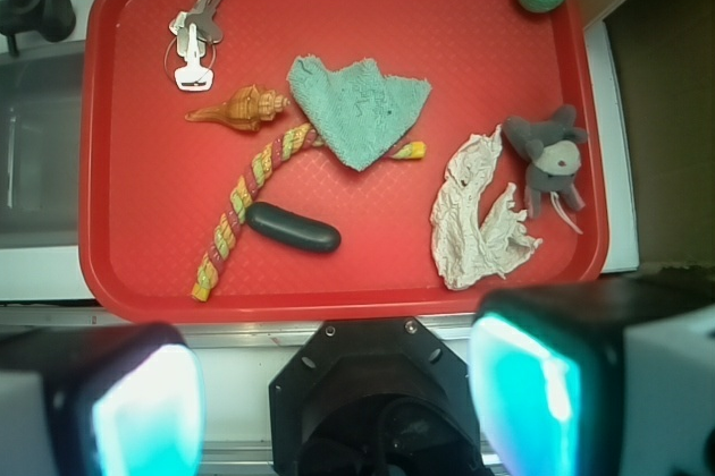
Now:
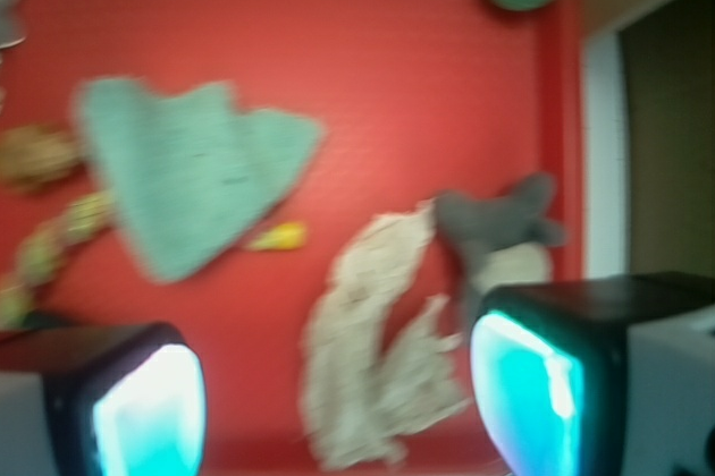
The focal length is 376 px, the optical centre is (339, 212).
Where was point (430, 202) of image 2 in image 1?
[500, 128]
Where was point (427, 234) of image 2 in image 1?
[499, 147]
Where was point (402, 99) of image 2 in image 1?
[475, 68]
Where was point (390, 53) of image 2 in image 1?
[465, 41]
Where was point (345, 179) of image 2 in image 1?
[445, 117]
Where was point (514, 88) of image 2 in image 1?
[544, 60]
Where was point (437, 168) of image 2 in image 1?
[501, 108]
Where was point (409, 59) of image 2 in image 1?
[477, 44]
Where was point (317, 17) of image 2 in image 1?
[418, 21]
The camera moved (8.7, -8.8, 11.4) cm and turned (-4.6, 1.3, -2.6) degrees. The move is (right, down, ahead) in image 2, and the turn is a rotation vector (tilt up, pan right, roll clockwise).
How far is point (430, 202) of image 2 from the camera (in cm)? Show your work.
Match in image 1: (500, 128)
Lens distortion: small
With the camera's turn undone = (500, 128) rotated by (4.6, -1.3, 2.6) degrees = (498, 104)
Disparity in y = 104 − 202 = -98 px
Pixels from centre = 104 − 212 = -108 px
Depth = (focal length × move down − pixels from centre × move ahead) / disparity = (376 × (-8.8) − (-108) × 11.4) / (-98) = (-3308.8 − (-1231.2)) / (-98) = -2077.6 / (-98) = 21.2 cm
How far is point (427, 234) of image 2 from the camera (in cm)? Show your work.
Match in image 1: (499, 147)
Lens distortion: small
With the camera's turn undone = (499, 147) rotated by (4.6, -1.3, 2.6) degrees = (495, 123)
Disparity in y = 123 − 234 = -111 px
Pixels from centre = 123 − 212 = -89 px
Depth = (focal length × move down − pixels from centre × move ahead) / disparity = (376 × (-8.8) − (-89) × 11.4) / (-111) = (-3308.8 − (-1014.6)) / (-111) = -2294.2 / (-111) = 20.7 cm
